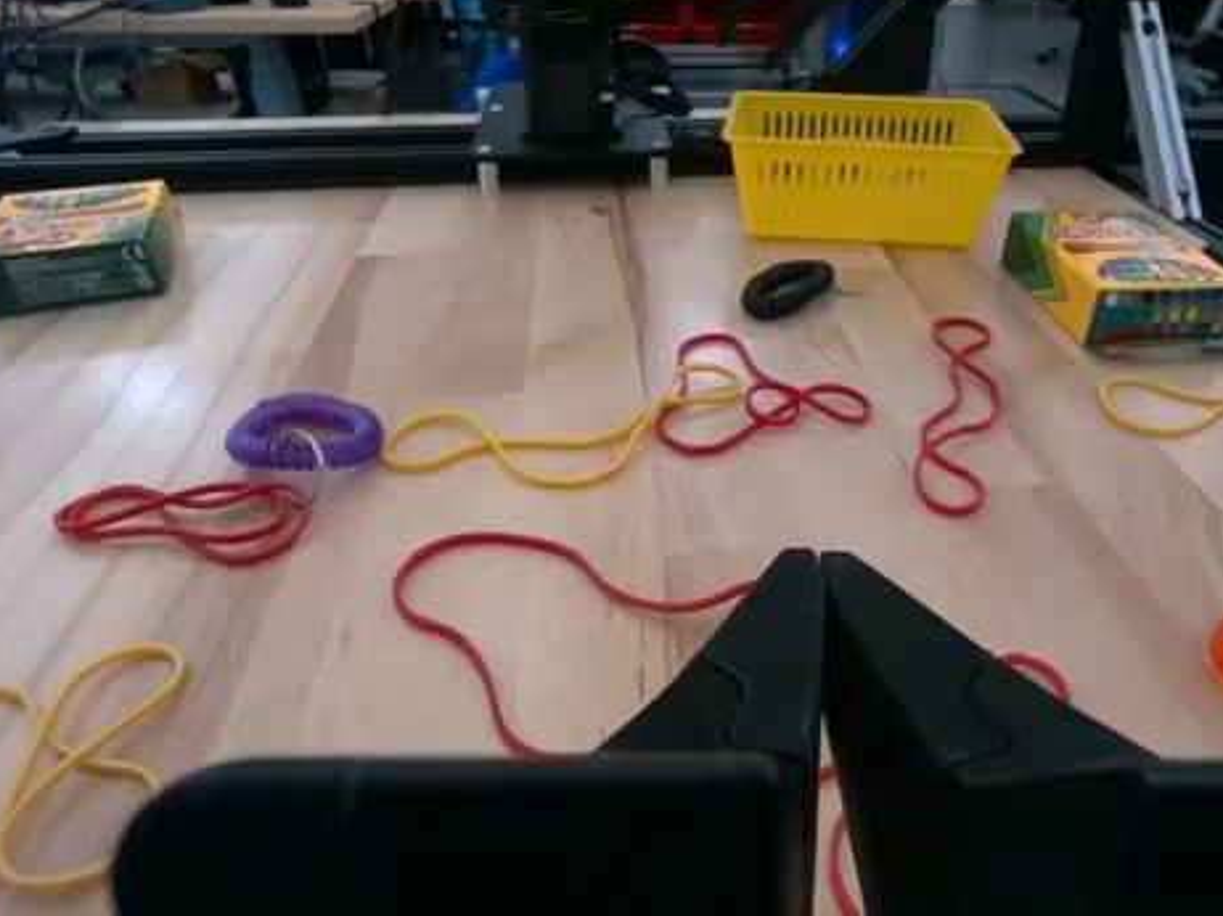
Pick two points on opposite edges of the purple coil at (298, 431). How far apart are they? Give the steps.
Real size ≈ 4.9 cm
Endpoints: (231, 431), (382, 431)
Size in pixels = 382 − 231 = 151 px
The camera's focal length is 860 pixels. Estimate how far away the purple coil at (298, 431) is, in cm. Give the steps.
Distance = focal length × real size / size in pixels = 860 × 4.9 / 151 = 27.9 cm
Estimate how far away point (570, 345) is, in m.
0.369
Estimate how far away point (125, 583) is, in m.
0.244
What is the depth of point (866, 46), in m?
0.554
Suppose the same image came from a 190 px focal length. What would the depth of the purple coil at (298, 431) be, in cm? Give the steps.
Distance = focal length × real size / size in pixels = 190 × 4.9 / 151 = 6.2 cm
